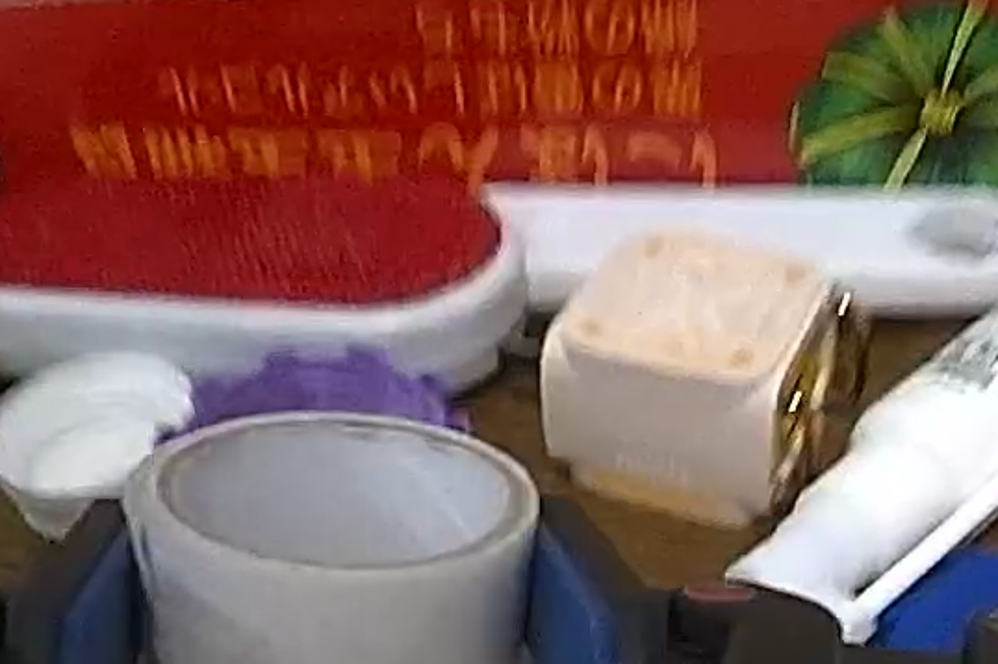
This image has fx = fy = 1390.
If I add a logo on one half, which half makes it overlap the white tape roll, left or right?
Left.
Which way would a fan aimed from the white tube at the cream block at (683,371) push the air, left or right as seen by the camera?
Left.
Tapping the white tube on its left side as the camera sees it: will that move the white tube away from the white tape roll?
Yes.
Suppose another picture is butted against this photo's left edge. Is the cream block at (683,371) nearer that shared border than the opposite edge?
No.
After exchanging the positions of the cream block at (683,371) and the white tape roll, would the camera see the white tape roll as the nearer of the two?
No.
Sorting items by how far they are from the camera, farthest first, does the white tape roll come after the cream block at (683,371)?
Yes.
